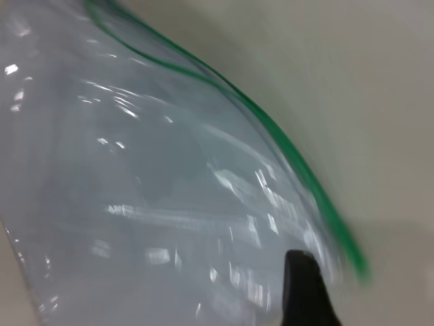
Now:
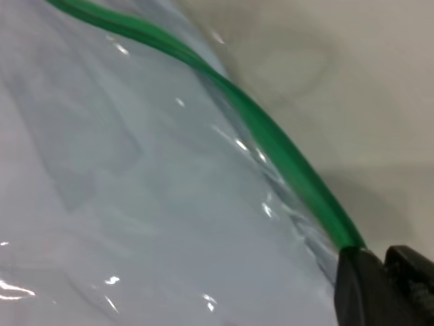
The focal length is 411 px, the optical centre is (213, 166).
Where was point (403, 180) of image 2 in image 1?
[423, 203]
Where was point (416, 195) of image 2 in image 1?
[432, 212]
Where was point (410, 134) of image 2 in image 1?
[426, 174]
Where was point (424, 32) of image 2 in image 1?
[432, 112]
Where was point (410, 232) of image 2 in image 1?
[429, 235]
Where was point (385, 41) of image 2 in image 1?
[408, 117]
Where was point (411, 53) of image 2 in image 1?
[425, 125]
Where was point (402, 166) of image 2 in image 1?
[422, 194]
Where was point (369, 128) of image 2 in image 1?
[401, 170]
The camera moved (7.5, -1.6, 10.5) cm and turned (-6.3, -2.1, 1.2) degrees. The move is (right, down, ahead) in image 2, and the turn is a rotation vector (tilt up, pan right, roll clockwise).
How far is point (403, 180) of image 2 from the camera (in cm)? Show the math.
Match in image 1: (423, 203)
Lens distortion: small
With the camera's turn undone = (423, 203) rotated by (6.3, 2.1, -1.2) degrees = (442, 153)
Shift in x = 442 - 403 = 39 px
Pixels from centre = 442 - 213 = 229 px
Depth = (focal length * move right - pixels from centre * move ahead) / shift = (411 * 7.5 - 229 * 10.5) / 39 = (3082.5 - 2404.5) / 39 = 678 / 39 = 17.4 cm
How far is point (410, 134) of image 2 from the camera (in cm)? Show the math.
Match in image 1: (426, 174)
Lens distortion: small
With the camera's turn undone = (426, 174) rotated by (6.3, 2.1, -1.2) degrees = (446, 124)
Shift in x = 446 - 410 = 36 px
Pixels from centre = 446 - 213 = 233 px
Depth = (focal length * move right - pixels from centre * move ahead) / shift = (411 * 7.5 - 233 * 10.5) / 36 = (3082.5 - 2446.5) / 36 = 636 / 36 = 17.7 cm
